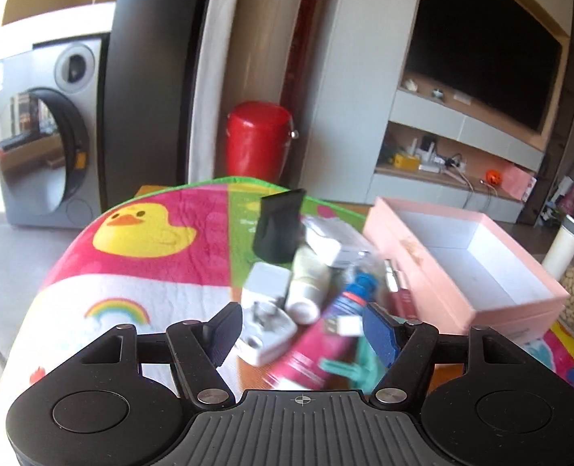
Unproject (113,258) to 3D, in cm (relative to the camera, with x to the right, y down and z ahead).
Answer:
(-17.0, 2.5, 26.2)

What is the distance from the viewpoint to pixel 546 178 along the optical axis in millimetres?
2140

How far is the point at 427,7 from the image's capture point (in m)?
1.32

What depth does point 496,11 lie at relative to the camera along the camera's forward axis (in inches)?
52.60

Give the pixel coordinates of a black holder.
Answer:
[279, 227]

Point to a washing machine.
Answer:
[42,150]

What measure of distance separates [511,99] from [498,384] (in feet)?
8.76

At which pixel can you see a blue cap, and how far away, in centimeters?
(365, 283), 24.6 centimeters

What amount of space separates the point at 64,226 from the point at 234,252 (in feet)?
4.07

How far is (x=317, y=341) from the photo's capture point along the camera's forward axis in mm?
206

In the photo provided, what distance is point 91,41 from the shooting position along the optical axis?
2.489 ft

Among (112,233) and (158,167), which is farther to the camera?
(158,167)

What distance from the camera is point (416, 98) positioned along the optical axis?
1570 millimetres

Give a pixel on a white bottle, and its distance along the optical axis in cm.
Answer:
(307,288), 24.5 cm

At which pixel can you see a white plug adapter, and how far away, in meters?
[266,324], 0.211 meters

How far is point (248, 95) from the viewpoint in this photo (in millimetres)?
1296

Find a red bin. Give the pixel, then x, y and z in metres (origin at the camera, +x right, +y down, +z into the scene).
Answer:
(258, 142), at (-0.105, -0.332, 1.080)

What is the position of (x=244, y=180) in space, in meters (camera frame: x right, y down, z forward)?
(-0.068, -0.083, 0.475)

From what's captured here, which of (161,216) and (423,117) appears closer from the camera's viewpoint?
(161,216)

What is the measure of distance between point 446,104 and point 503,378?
220.9cm

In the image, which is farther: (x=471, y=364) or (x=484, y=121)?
(x=484, y=121)

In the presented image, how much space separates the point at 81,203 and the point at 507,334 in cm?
139.5

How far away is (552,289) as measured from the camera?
0.830 feet
